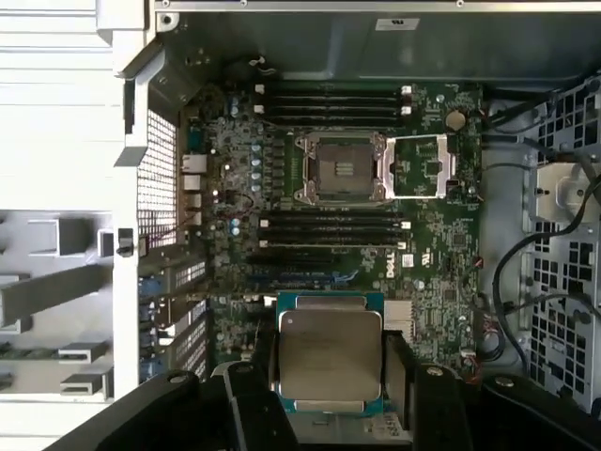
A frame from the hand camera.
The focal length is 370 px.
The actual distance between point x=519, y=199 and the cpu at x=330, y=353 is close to 344 millimeters.
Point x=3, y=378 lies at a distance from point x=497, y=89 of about 634 millimeters.
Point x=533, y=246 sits 397 millimeters from the camera.
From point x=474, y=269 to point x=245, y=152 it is 270 millimeters.
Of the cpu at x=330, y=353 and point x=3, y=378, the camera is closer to the cpu at x=330, y=353.
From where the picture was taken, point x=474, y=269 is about 391 millimeters away.
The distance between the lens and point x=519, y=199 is 401 millimeters.
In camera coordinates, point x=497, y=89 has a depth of 395 millimeters.
